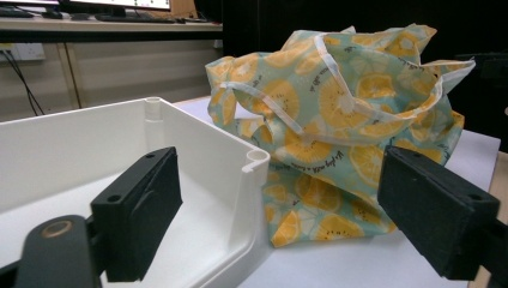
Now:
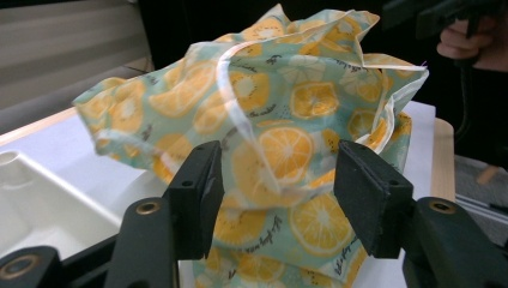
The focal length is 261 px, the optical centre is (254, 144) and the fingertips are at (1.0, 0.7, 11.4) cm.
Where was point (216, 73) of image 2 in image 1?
[314, 42]
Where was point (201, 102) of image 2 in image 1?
[304, 55]
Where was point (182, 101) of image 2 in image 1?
[289, 56]
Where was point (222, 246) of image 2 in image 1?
[296, 163]
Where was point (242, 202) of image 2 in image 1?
[321, 125]
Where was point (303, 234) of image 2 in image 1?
[360, 167]
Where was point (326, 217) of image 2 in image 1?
[379, 161]
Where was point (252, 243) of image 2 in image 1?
[319, 163]
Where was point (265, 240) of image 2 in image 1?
[329, 163]
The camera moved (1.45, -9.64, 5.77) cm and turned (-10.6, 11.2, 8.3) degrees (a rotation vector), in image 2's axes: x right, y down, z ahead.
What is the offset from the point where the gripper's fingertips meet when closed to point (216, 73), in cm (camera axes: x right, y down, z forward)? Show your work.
Match in image 1: (314, 42)
Lens distortion: small
Corrected for the turn = (314, 42) rotated by (10.6, -11.2, -8.3) degrees = (245, -20)
Shift in y = -20 - 73 = -93 px
Pixels from centre = -20 - 144 = -164 px
Depth = (focal length * move down - pixels from centre * move ahead) / shift = (261 * (-9.64) - (-164) * 5.77) / (-93) = (-2516.04 - (-946.28)) / (-93) = -1569.76 / (-93) = 16.9 cm
Right of the camera = (x - centre x) * depth / focal length = (216 - 254) * 16.9 / 261 = -2.5 cm
Down from the camera = (y - centre y) * depth / focal length = (73 - 144) * 16.9 / 261 = -4.6 cm
Offset = (right, down, depth) - fingertips = (-2.5, -4.6, 16.9) - (1.0, 0.7, 11.4) = (-3.5, -5.3, 5.5) cm
If I closed now, would that point be between the fingertips? no
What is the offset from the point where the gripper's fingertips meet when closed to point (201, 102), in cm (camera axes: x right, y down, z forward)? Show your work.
Match in image 1: (304, 55)
Lens distortion: small
Corrected for the turn = (304, 55) rotated by (10.6, -11.2, -8.3) degrees = (237, -5)
Shift in y = -5 - 102 = -107 px
Pixels from centre = -5 - 144 = -149 px
Depth = (focal length * move down - pixels from centre * move ahead) / shift = (261 * (-9.64) - (-149) * 5.77) / (-107) = (-2516.04 - (-859.73)) / (-107) = -1656.31 / (-107) = 15.5 cm
Right of the camera = (x - centre x) * depth / focal length = (201 - 254) * 15.5 / 261 = -3.1 cm
Down from the camera = (y - centre y) * depth / focal length = (102 - 144) * 15.5 / 261 = -2.5 cm
Offset = (right, down, depth) - fingertips = (-3.1, -2.5, 15.5) - (1.0, 0.7, 11.4) = (-4.1, -3.2, 4.1) cm
If I closed now, would that point be between the fingertips? no
